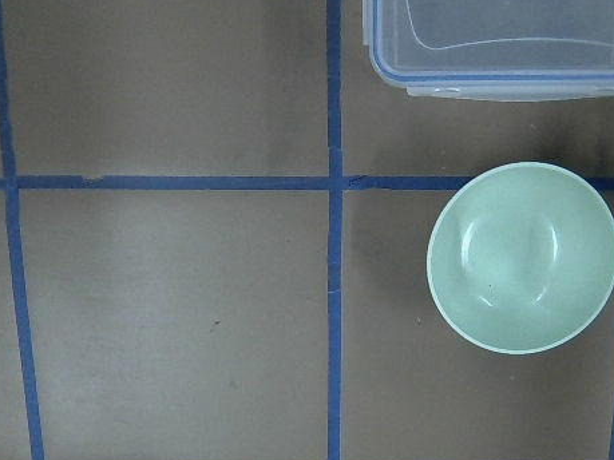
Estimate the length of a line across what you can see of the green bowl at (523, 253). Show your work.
Actual span ≈ 13.4 cm
Edge pixels: (454, 326), (592, 188)
Span in pixels = √((592 − 454)² + (326 − 188)²) = 195 px
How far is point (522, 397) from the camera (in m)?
0.514
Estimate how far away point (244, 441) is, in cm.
51.7
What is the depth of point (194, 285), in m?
0.487
